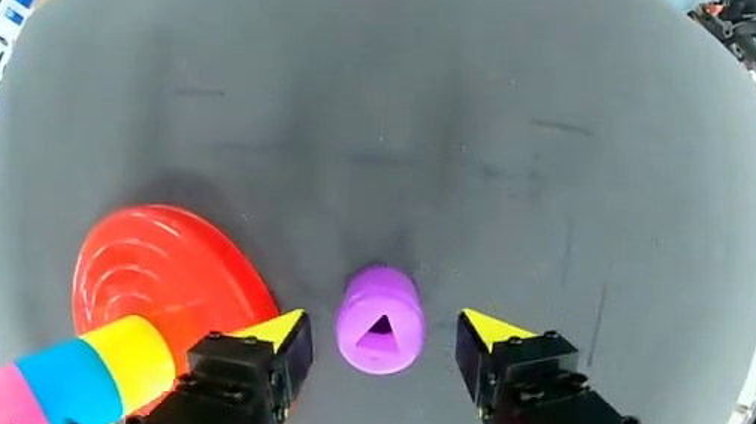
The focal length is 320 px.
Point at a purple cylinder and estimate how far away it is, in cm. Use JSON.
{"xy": [380, 320], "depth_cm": 9.8}
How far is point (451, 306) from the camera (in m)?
0.152
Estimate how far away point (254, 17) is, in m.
0.161
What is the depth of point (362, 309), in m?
0.096
